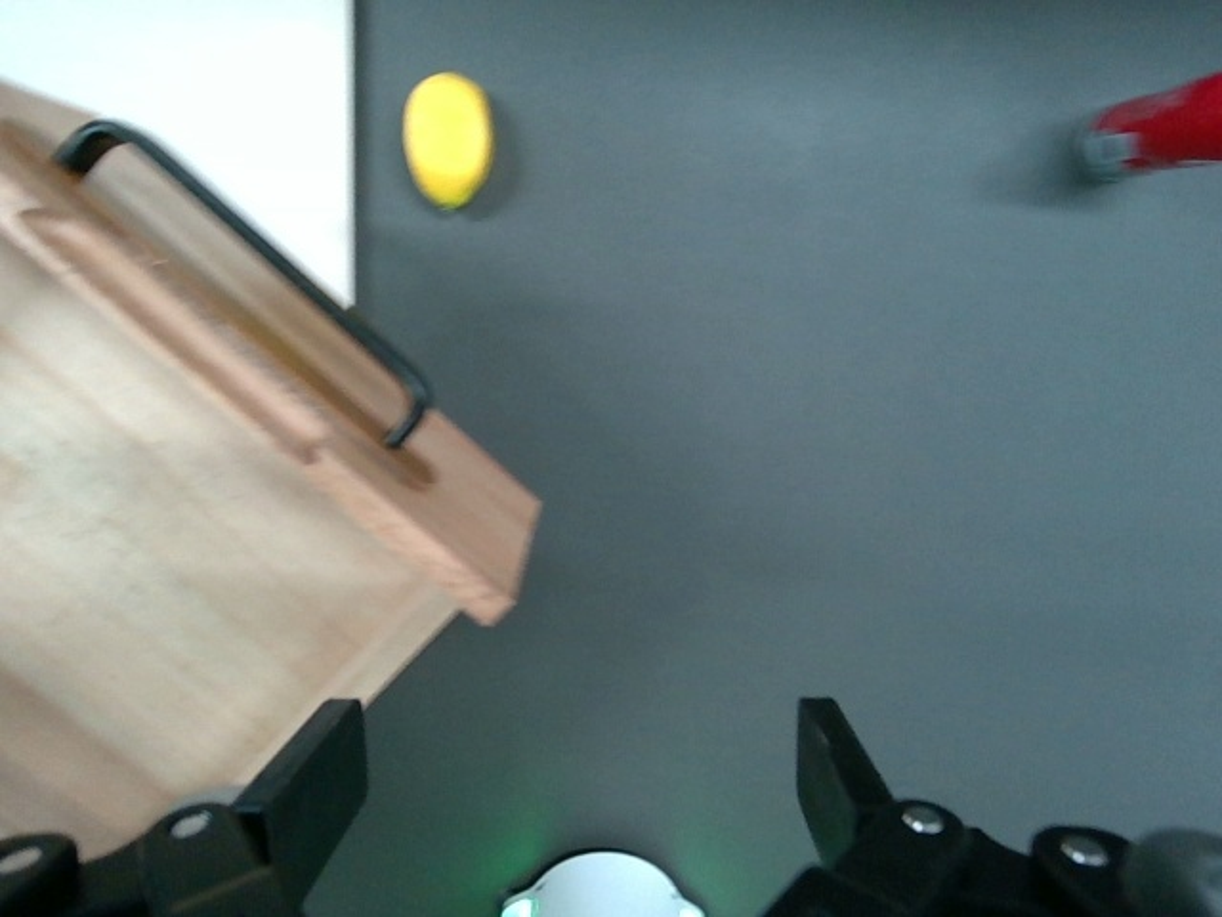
### If the image were rotated a full 360 degrees, which side would the handle at (96, 138) be on, left or right?
A. right B. left
B

### If an outpainting tool extended the scene outward past the handle at (96, 138), away from the yellow lemon at (447, 113), which border would grow, left or right?
A. right B. left
B

### Flicking between left and right images of a stereo camera here, which would appear to jump less: the yellow lemon at (447, 113) or the handle at (96, 138)?
A. the handle B. the yellow lemon
B

